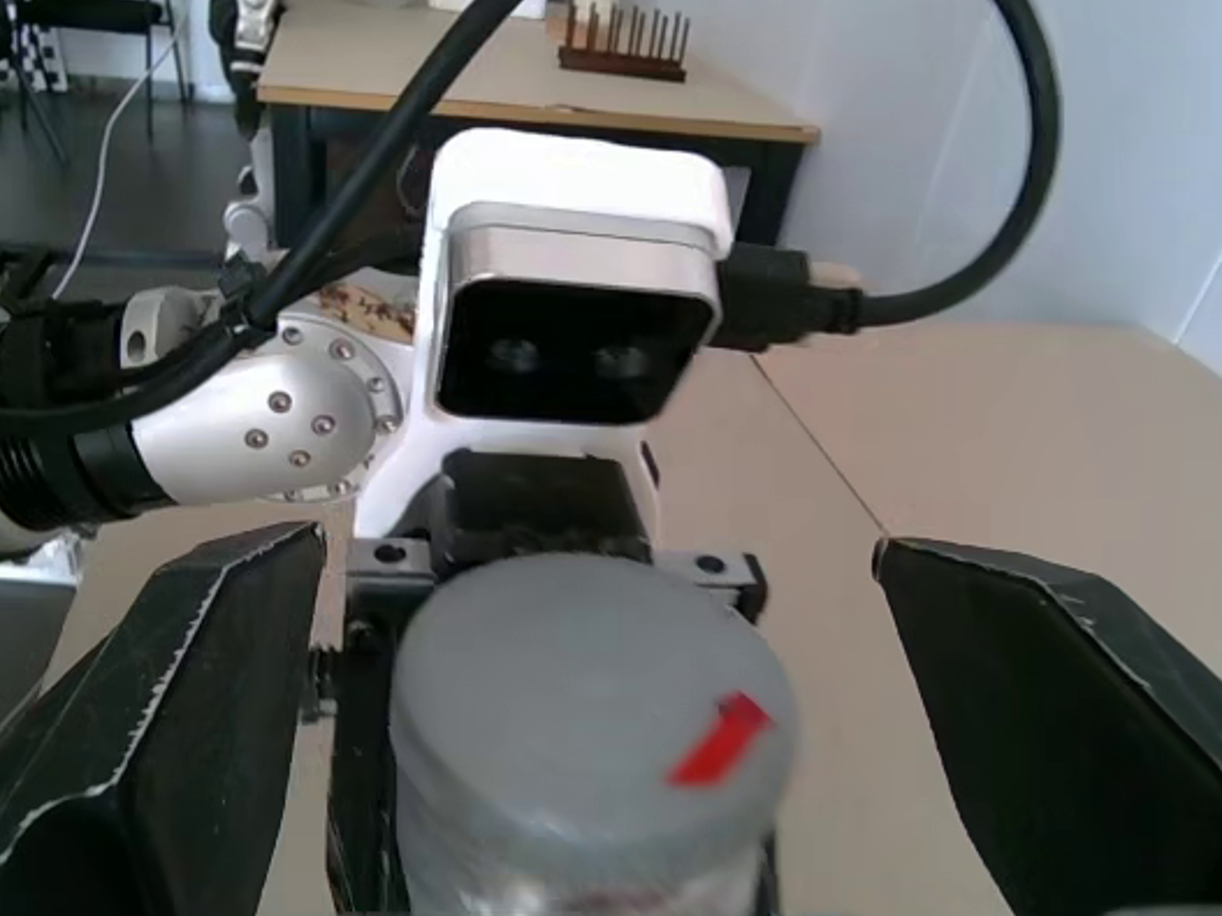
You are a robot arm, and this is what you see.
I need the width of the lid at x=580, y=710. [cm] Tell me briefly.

My estimate is 4.2 cm.

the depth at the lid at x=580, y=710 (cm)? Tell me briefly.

Estimated at 9.2 cm.

